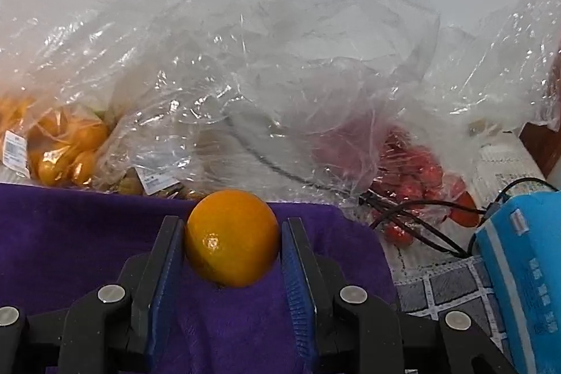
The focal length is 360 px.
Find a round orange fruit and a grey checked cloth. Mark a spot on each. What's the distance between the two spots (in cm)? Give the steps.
Round orange fruit: pixel (233, 235), depth ~ 10.8 cm
Grey checked cloth: pixel (456, 287), depth ~ 20.6 cm
Difference across the image ~ 18.3 cm
Depth difference = 20.6 - 10.8 = 9.8 cm
Total distance = sqrt(difference across the image**2 + depth difference**2) = sqrt(18.3**2 + 9.8**2) = 20.8 cm
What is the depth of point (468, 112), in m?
0.277
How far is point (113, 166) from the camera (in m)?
0.278
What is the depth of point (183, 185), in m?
0.275
